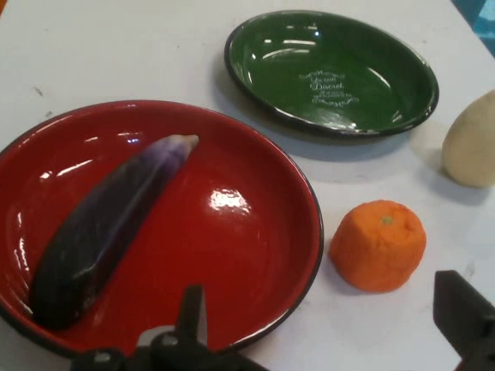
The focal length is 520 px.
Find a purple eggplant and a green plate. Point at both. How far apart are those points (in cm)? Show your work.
Purple eggplant: at (100, 228), depth: about 34.5 cm
Green plate: at (332, 73), depth: about 58.2 cm
Difference across the image: about 26.1 cm
Depth difference = 58.2 - 34.5 = 23.7 cm
Distance = sqrt(difference across the image^2 + depth difference^2) = sqrt(26.1^2 + 23.7^2) = 35.3 cm
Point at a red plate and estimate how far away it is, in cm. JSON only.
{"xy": [255, 231], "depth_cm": 40.8}
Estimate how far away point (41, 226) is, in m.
0.384
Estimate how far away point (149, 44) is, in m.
0.574
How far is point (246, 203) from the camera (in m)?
0.427
